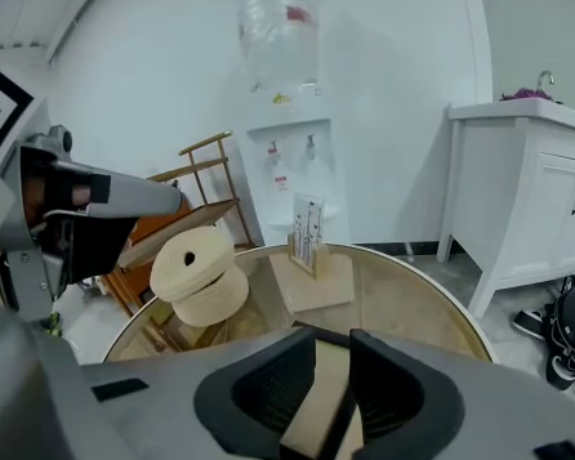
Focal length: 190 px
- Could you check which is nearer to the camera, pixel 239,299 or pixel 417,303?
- pixel 417,303
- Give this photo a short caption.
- Gripper facing a round table and water dispenser
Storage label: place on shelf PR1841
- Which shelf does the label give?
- The label gives shelf PR1841.
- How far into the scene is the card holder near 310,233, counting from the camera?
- 0.352 m
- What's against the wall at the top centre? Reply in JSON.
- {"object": "water dispenser"}
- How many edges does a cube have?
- A cube has 12 edges.
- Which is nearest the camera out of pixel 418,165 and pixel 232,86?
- pixel 418,165
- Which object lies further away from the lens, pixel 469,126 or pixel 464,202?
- pixel 464,202
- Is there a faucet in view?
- Yes, at the upper right.
